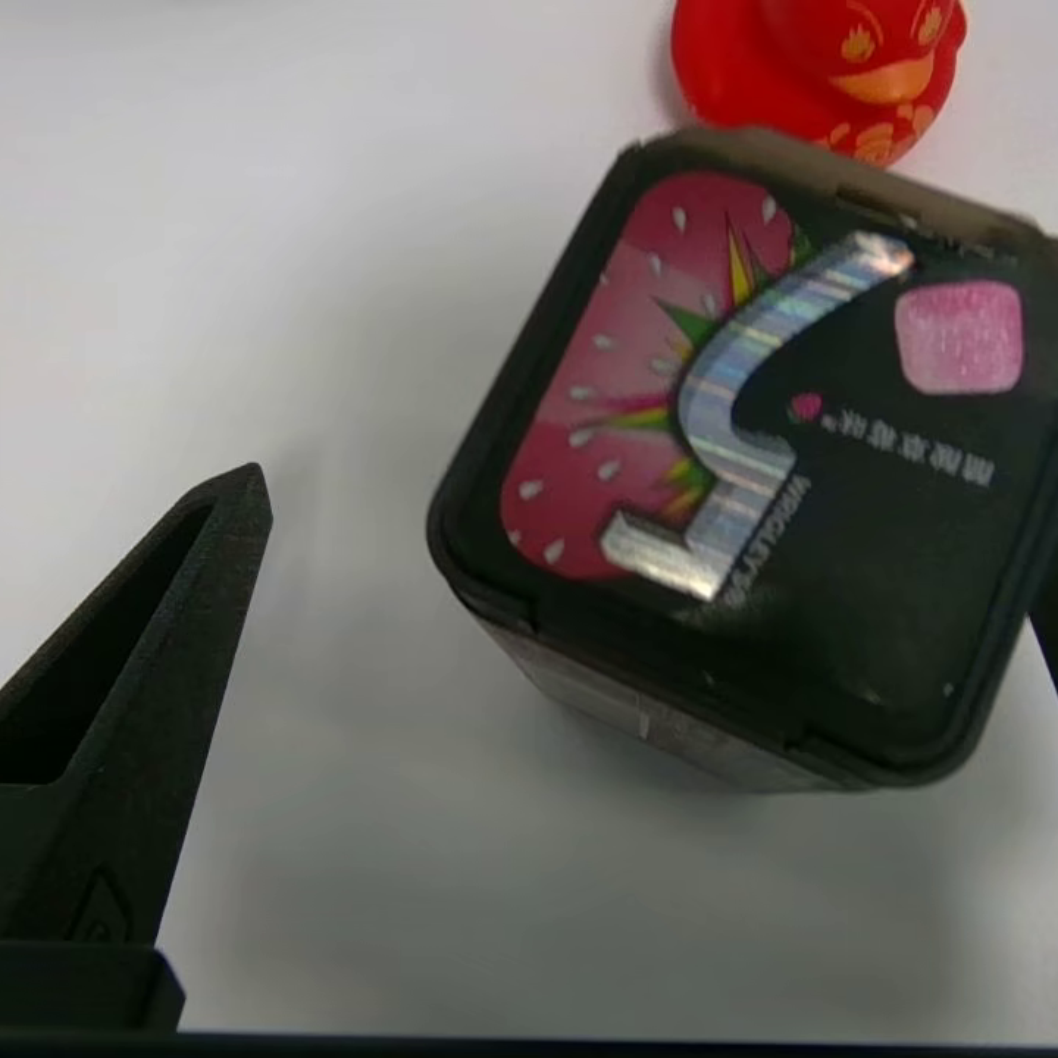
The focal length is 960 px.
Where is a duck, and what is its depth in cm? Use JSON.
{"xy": [820, 66], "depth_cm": 13.9}
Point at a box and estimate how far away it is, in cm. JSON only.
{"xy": [776, 501], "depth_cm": 6.9}
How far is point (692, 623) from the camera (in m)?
0.067
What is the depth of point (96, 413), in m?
0.167
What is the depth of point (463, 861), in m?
0.141
